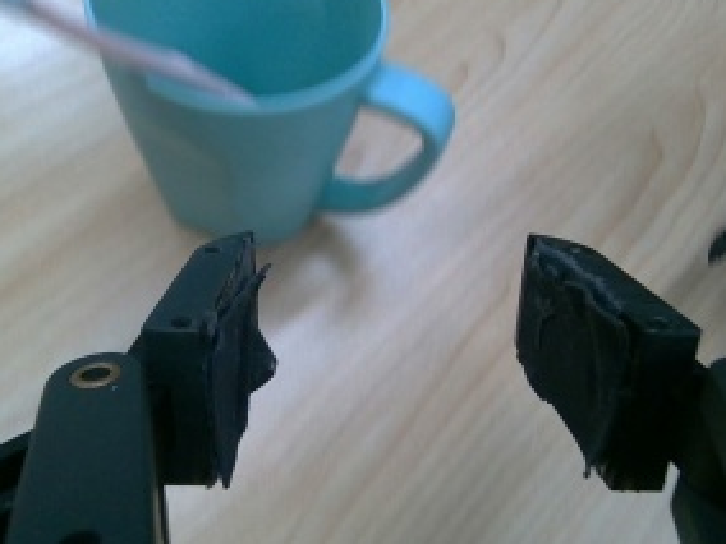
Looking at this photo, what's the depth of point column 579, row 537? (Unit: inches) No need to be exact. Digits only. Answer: 8
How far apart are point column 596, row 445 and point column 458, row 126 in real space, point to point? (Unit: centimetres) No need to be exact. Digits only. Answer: 23
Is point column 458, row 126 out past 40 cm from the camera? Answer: no
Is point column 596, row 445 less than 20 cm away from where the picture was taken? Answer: yes
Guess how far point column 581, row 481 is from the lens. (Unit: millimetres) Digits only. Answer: 220
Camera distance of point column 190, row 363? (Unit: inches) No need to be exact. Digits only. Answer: 3
